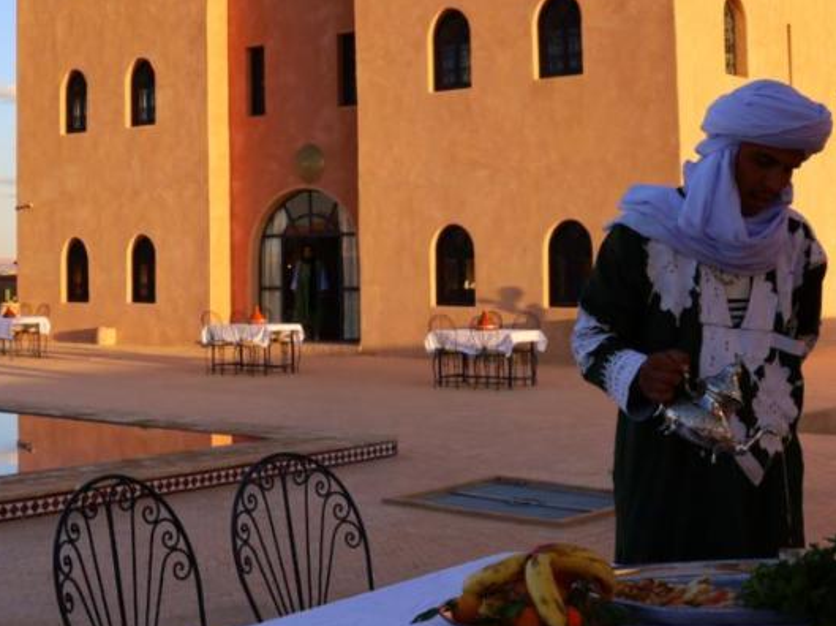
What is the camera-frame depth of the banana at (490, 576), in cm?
258.1
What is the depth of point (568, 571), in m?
2.58
